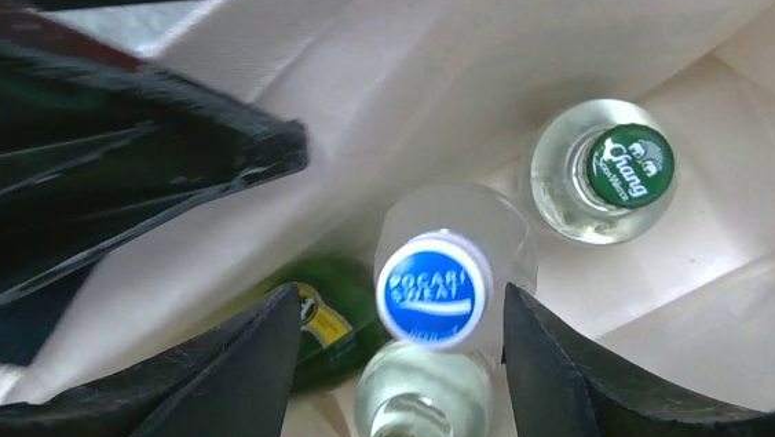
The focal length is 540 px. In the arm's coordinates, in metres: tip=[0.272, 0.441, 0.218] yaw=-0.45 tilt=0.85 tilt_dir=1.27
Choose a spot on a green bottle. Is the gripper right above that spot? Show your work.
Green bottle: at (342, 330)
Where the gripper would land: (398, 296)
Offset right in the picture: about -0.048 m
Offset up in the picture: about -0.033 m
Picture right, in the arm's axes = (cos(yaw), sin(yaw)) = (cos(-0.45), sin(-0.45)) = (0.900, -0.435)
Picture up, in the arm's axes = (-sin(yaw), cos(yaw)) = (0.435, 0.900)
Move = offset right * picture right + offset up * picture up = -0.048 * (0.900, -0.435) + (-0.033) * (0.435, 0.900) = (-0.058, -0.009) m
Goal = tip + move = (0.272, 0.441) + (-0.058, -0.009) = (0.214, 0.432) m
Length of the move = sqrt((-0.058)^2 + (-0.009)^2) = 0.059 m
Lined up (within 0.02 m)? 0.059 >= 0.02, so no
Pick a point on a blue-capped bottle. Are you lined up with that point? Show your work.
Blue-capped bottle: at (454, 243)
Where the gripper would land: (398, 296)
Offset right in the picture: about 0.015 m
Offset up in the picture: about 0.015 m
Picture right, in the arm's axes = (cos(yaw), sin(yaw)) = (cos(-0.45), sin(-0.45)) = (0.900, -0.435)
Picture up, in the arm's axes = (-sin(yaw), cos(yaw)) = (0.435, 0.900)
Move = offset right * picture right + offset up * picture up = 0.015 * (0.900, -0.435) + 0.015 * (0.435, 0.900) = (0.020, 0.007) m
Goal = tip + move = (0.272, 0.441) + (0.020, 0.007) = (0.292, 0.448) m
Length of the move = sqrt(0.020^2 + 0.007^2) = 0.021 m
Lined up (within 0.02 m)? 0.021 >= 0.02, so no
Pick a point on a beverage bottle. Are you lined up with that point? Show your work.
Beverage bottle: at (598, 170)
Where the gripper would land: (398, 296)
Offset right in the picture: about 0.057 m
Offset up in the picture: about 0.036 m
Picture right, in the arm's axes = (cos(yaw), sin(yaw)) = (cos(-0.45), sin(-0.45)) = (0.900, -0.435)
Picture up, in the arm's axes = (-sin(yaw), cos(yaw)) = (0.435, 0.900)
Move = offset right * picture right + offset up * picture up = 0.057 * (0.900, -0.435) + 0.036 * (0.435, 0.900) = (0.067, 0.008) m
Goal = tip + move = (0.272, 0.441) + (0.067, 0.008) = (0.339, 0.449) m
Length of the move = sqrt(0.067^2 + 0.008^2) = 0.067 m
Lined up (within 0.02 m)? 0.067 >= 0.02, so no
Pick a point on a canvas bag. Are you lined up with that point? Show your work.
Canvas bag: at (424, 32)
Where the gripper would land: (398, 296)
Offset right in the picture: about 0.009 m
Offset up in the picture: about 0.067 m
Picture right, in the arm's axes = (cos(yaw), sin(yaw)) = (cos(-0.45), sin(-0.45)) = (0.900, -0.435)
Picture up, in the arm's axes = (-sin(yaw), cos(yaw)) = (0.435, 0.900)
Move = offset right * picture right + offset up * picture up = 0.009 * (0.900, -0.435) + 0.067 * (0.435, 0.900) = (0.037, 0.056) m
Goal = tip + move = (0.272, 0.441) + (0.037, 0.056) = (0.309, 0.497) m
Length of the move = sqrt(0.037^2 + 0.056^2) = 0.067 m
Lined up (within 0.02 m)? 0.067 >= 0.02, so no
